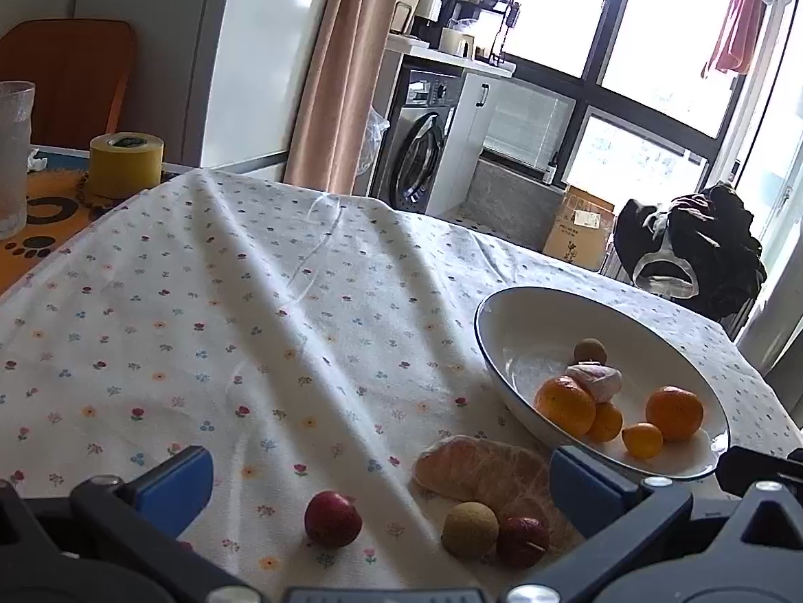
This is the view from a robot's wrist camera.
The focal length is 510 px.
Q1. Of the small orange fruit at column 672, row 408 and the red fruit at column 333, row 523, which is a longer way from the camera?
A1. The small orange fruit.

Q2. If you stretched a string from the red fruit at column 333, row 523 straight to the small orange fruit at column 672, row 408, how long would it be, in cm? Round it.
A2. 25 centimeters.

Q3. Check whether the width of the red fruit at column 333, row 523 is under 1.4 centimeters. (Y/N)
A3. N.

